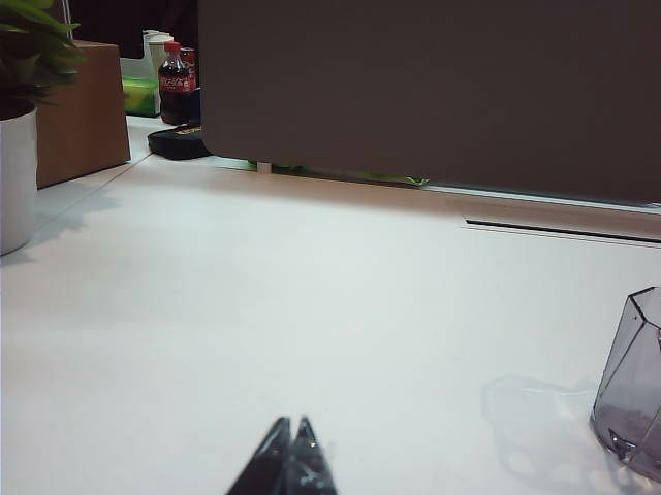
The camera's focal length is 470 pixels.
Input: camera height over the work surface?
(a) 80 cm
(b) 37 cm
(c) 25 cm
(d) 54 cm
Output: (c) 25 cm
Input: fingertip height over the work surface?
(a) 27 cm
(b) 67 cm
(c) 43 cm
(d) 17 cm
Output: (d) 17 cm
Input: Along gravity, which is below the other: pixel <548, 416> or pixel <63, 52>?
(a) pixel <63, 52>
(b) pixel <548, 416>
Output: (b) pixel <548, 416>
